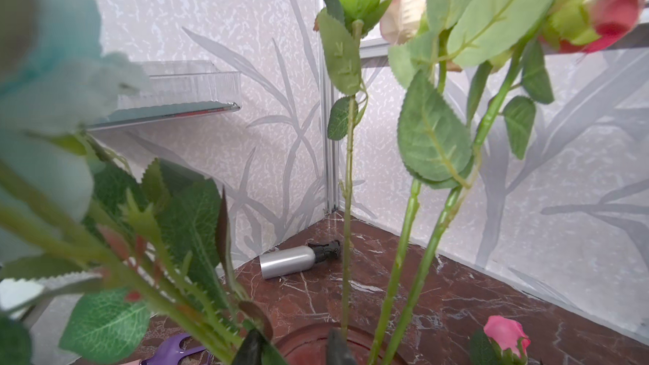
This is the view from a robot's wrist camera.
lateral gap from the jaws to the purple hand fork located at <160, 361> ... Left: 19.6 cm
the silver spray bottle located at <290, 260> distance from fingertips ... 42.2 cm
the purple hand fork located at <160, 361> approach depth from the jaw tips ... 17.5 cm
